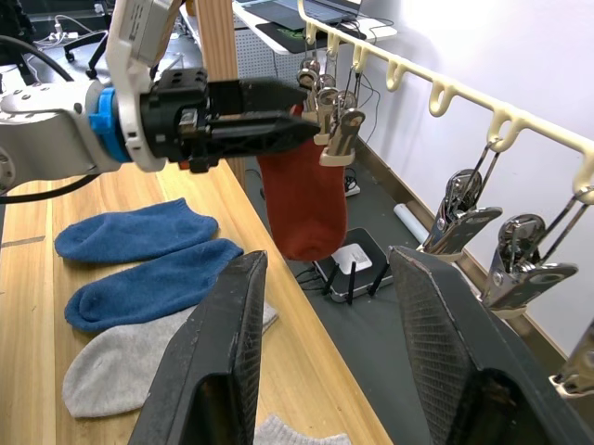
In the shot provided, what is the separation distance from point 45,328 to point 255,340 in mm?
371

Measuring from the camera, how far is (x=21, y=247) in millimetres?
427

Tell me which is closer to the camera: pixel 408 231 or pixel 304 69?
pixel 304 69

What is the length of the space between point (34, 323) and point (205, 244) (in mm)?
182

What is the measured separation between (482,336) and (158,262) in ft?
1.302

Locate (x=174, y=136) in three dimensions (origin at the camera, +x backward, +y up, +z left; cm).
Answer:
(-23.7, 5.5, 8.1)

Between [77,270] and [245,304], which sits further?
[77,270]

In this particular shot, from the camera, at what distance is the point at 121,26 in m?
0.207

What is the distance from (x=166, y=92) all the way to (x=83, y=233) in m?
0.285

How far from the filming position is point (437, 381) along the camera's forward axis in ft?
0.234

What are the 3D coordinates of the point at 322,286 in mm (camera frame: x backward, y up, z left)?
(-1255, -225, -84)

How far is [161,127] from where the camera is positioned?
23.4 cm

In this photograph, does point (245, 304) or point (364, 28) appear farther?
point (364, 28)

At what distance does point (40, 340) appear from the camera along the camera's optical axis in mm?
343

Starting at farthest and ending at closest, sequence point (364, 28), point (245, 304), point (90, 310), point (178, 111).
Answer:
1. point (364, 28)
2. point (90, 310)
3. point (178, 111)
4. point (245, 304)

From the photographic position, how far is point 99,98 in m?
0.245

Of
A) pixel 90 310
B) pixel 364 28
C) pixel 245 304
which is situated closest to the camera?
pixel 245 304

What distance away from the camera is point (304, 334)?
1.197 ft

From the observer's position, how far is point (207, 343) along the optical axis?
0.065 meters

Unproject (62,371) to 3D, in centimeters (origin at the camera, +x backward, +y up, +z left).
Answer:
(-32.3, -13.5, 21.2)

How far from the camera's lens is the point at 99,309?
1.178 ft

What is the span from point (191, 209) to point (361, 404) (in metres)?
0.314

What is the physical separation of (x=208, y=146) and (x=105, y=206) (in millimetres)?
319
